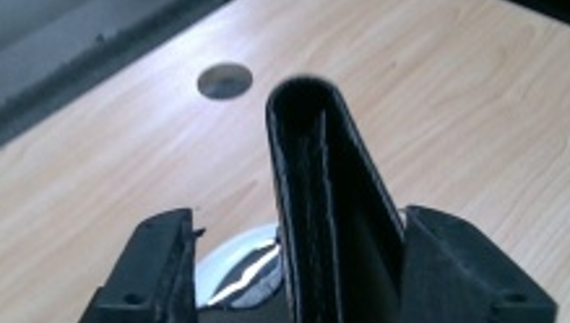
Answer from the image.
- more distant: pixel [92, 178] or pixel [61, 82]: pixel [61, 82]
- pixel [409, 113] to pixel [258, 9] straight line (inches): 7.7
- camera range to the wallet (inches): 5.9
